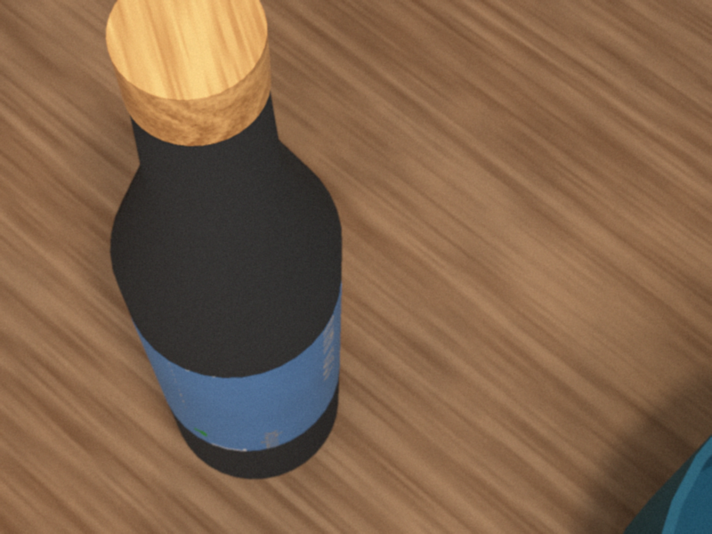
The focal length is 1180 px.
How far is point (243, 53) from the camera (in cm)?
21.9
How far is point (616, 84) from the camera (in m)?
0.490
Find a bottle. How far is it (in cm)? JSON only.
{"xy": [224, 239], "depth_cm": 26.7}
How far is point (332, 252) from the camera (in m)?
0.300
